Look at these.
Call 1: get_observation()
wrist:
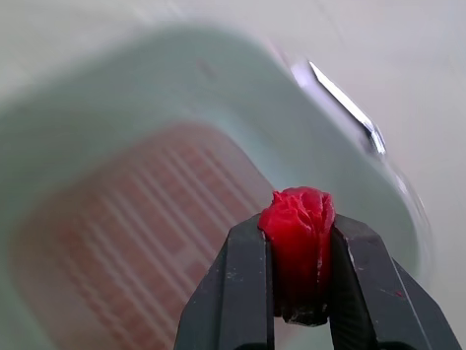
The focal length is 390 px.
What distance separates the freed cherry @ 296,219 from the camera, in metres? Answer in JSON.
{"answer_m": 0.076}
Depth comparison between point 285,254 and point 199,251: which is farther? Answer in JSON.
{"answer": "point 199,251"}
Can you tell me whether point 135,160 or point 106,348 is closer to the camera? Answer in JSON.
{"answer": "point 106,348"}
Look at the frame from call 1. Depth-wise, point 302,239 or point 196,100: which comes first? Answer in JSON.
{"answer": "point 302,239"}
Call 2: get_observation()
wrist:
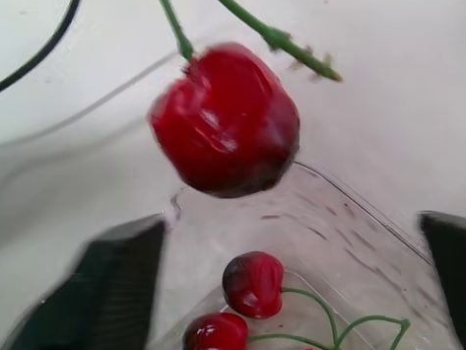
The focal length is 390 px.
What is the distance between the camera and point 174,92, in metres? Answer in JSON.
{"answer_m": 0.086}
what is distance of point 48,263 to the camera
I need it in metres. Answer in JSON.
{"answer_m": 0.236}
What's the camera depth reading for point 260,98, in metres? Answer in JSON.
{"answer_m": 0.087}
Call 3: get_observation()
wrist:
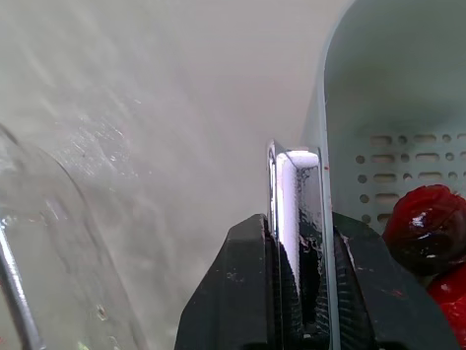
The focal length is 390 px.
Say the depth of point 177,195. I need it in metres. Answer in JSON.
{"answer_m": 0.145}
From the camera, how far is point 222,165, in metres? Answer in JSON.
{"answer_m": 0.147}
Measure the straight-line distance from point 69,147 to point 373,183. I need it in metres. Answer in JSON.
{"answer_m": 0.113}
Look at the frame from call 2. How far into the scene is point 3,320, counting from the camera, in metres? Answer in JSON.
{"answer_m": 0.225}
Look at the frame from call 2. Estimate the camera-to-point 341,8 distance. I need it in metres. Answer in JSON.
{"answer_m": 0.282}
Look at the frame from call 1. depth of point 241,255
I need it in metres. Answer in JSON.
{"answer_m": 0.071}
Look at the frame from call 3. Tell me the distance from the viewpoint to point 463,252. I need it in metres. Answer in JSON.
{"answer_m": 0.108}
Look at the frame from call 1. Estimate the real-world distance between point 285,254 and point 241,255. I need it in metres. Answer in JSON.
{"answer_m": 0.010}
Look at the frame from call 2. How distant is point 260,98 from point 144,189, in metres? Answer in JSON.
{"answer_m": 0.171}
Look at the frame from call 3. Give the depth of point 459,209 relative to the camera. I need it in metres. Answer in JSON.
{"answer_m": 0.107}
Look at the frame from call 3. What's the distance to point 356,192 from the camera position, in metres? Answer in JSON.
{"answer_m": 0.135}
